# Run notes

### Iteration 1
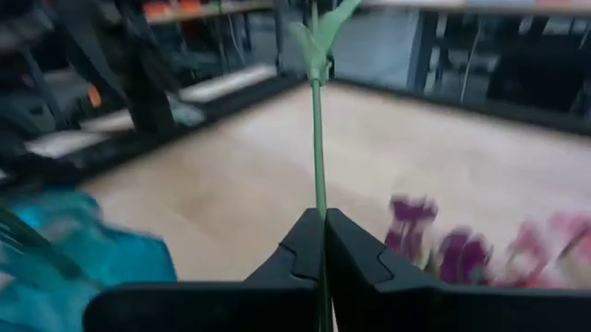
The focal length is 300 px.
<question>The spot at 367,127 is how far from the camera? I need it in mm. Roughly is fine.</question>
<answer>476</answer>

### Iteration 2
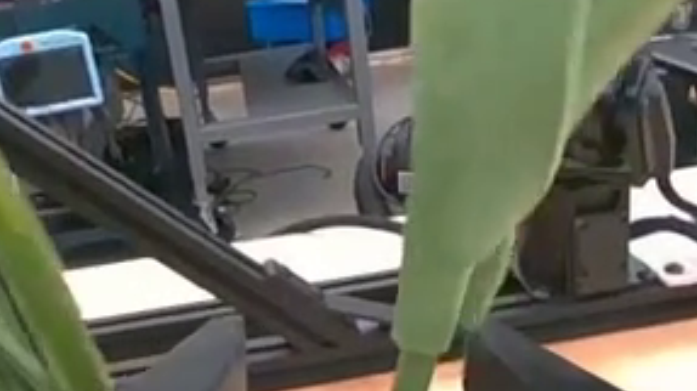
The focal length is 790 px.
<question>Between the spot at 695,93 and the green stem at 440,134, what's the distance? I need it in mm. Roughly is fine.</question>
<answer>2107</answer>
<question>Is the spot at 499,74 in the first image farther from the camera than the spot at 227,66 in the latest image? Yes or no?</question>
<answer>No</answer>

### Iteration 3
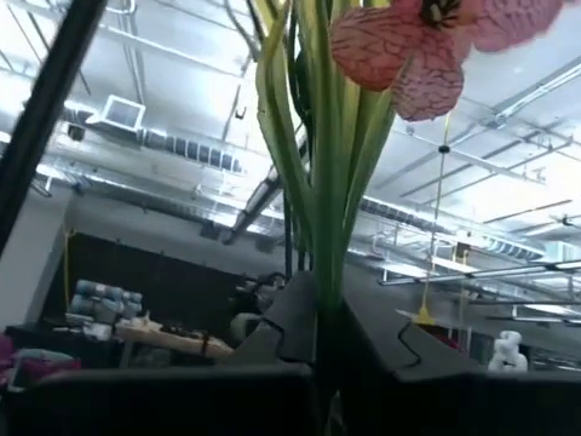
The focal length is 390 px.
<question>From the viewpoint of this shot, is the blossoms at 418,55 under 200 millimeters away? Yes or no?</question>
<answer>Yes</answer>
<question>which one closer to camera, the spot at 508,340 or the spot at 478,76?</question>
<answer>spot at 478,76</answer>
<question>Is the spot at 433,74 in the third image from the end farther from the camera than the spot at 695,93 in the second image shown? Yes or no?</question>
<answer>Yes</answer>
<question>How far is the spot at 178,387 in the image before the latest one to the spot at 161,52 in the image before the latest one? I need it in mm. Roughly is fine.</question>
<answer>2481</answer>
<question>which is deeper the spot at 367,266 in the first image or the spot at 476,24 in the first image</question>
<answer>spot at 476,24 in the first image</answer>
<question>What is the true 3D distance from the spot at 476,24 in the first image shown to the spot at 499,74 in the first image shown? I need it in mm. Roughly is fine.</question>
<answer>463</answer>
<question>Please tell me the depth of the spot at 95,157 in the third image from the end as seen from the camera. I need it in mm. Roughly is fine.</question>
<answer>388</answer>
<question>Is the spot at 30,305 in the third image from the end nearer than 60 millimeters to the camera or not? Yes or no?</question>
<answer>No</answer>
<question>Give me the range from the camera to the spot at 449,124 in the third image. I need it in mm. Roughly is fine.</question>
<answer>3323</answer>
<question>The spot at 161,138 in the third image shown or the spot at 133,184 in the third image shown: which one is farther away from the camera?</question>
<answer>spot at 133,184 in the third image shown</answer>
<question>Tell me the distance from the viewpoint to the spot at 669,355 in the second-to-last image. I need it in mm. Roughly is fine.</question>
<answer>389</answer>
